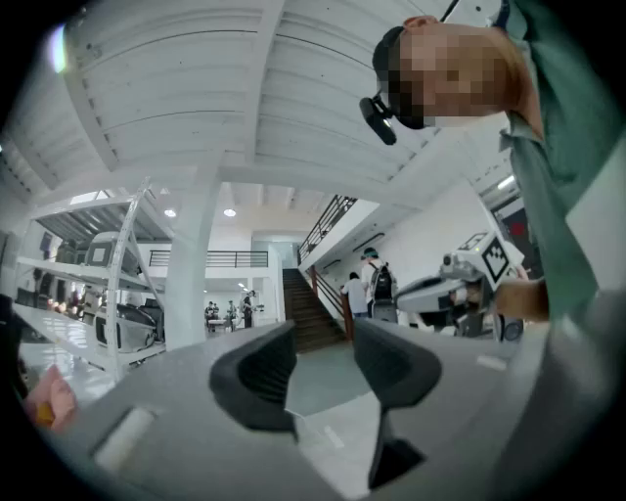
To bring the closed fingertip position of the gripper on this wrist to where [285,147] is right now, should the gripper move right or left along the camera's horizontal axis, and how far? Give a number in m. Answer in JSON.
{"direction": "left", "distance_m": 0.336}

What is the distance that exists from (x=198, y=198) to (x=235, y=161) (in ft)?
1.862

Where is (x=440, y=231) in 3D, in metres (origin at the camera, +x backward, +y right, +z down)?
(-2.204, 2.257, -0.324)

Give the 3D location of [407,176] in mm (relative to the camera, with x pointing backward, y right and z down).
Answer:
(-1805, 1315, -1047)

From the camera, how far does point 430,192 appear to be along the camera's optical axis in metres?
2.174

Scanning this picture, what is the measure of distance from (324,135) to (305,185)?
598 mm

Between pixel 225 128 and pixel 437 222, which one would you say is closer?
pixel 225 128

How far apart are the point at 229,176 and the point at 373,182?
6.131ft

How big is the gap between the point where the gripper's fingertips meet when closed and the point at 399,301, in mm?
146

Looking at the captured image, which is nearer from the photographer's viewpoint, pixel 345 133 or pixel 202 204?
pixel 202 204

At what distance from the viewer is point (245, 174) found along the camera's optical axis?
1.392 metres

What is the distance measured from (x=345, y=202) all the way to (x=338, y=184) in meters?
2.079

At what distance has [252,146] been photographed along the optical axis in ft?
3.863

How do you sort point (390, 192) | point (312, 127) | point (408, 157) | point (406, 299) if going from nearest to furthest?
point (406, 299), point (312, 127), point (408, 157), point (390, 192)

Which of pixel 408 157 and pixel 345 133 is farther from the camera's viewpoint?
pixel 408 157

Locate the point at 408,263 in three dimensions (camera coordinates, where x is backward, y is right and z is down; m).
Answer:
(-2.811, 1.944, 0.304)

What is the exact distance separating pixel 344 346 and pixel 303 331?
1.003m

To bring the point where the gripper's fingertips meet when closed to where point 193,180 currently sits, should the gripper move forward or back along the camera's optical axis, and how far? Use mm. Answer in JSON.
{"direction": "forward", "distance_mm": 947}

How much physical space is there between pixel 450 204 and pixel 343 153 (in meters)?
2.114

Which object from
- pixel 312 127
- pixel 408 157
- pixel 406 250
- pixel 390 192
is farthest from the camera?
pixel 406 250

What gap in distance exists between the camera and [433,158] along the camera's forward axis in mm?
1473

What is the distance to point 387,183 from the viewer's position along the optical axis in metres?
2.076

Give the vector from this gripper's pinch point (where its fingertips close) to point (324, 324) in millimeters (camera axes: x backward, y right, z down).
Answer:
(-3113, 187, 1700)

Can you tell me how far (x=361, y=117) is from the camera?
112.6cm

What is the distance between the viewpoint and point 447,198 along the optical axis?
6.711 feet

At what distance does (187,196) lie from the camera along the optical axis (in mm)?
995

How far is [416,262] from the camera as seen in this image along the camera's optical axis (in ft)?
8.688
